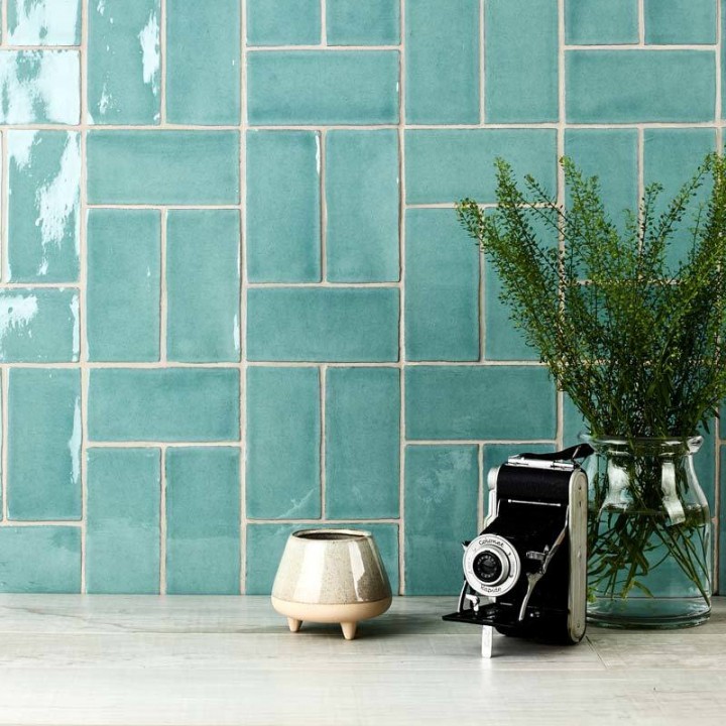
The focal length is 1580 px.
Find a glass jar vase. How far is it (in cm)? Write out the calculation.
Pixel: (647, 533)
Edge pixels: (641, 439), (653, 626)
Size in the image = sqrt((653 - 641)^2 + (626 - 439)^2) = 187 px
Actual size: about 16.5 cm
Depth = focal length * actual size / size in the image = 1580 * 16.5 / 187 = 139.4 cm
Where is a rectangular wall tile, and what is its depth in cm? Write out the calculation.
Pixel: (439, 515)
Edge pixels: (431, 594), (446, 446)
Size in the image = sqrt((446 - 431)^2 + (594 - 446)^2) = 149 px
Actual size: about 14.4 cm
Depth = focal length * actual size / size in the image = 1580 * 14.4 / 149 = 152.7 cm
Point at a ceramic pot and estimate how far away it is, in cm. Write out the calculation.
Pixel: (331, 579)
Edge pixels: (274, 580), (387, 579)
Size in the image = sqrt((387 - 274)^2 + (580 - 579)^2) = 113 px
Actual size: about 9.6 cm
Depth = focal length * actual size / size in the image = 1580 * 9.6 / 113 = 134.2 cm
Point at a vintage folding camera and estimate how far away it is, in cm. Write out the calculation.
Pixel: (530, 551)
Edge pixels: (490, 653), (551, 454)
Size in the image = sqrt((551 - 490)^2 + (653 - 454)^2) = 208 px
Actual size: about 17.5 cm
Depth = focal length * actual size / size in the image = 1580 * 17.5 / 208 = 132.9 cm
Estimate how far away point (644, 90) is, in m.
1.520
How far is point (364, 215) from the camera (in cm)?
152.1
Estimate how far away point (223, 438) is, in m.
1.523
